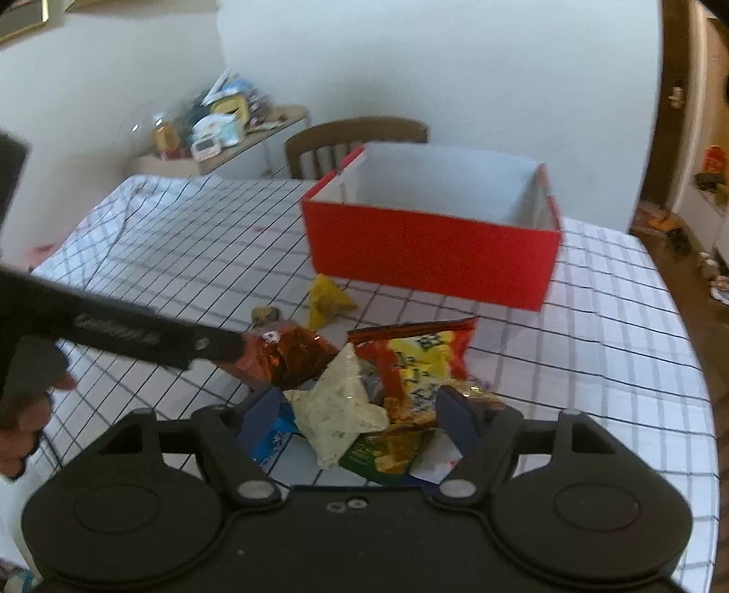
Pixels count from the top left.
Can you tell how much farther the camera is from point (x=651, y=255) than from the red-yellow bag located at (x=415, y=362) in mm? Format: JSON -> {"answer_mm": 1449}
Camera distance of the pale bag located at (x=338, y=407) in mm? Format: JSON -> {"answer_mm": 223}
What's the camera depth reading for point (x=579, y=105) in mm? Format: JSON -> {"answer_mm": 842}
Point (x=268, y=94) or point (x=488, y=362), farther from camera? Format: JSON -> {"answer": "point (x=268, y=94)"}
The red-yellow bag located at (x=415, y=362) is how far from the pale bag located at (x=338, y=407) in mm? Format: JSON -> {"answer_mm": 64}
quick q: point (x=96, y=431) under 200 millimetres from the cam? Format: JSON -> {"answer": false}
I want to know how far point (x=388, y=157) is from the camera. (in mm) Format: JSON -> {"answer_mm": 510}
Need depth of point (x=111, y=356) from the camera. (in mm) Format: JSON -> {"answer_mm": 358}
